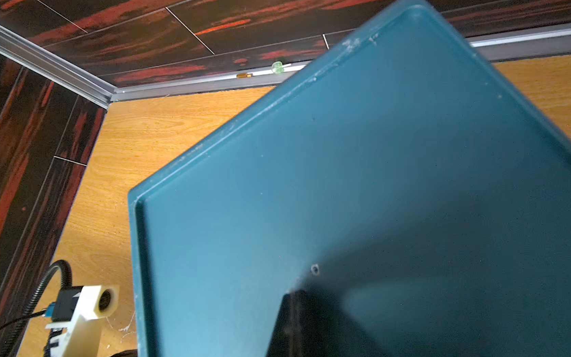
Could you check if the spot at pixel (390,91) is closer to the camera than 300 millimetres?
Yes.
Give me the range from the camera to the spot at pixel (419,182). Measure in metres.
About 0.092 metres.
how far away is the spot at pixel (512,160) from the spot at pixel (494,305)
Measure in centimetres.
4.7 centimetres or so.
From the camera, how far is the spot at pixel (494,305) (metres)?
0.075 metres or so.
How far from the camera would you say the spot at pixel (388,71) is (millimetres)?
I'd estimate 108 millimetres.
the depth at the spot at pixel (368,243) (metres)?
The depth is 0.094 metres.
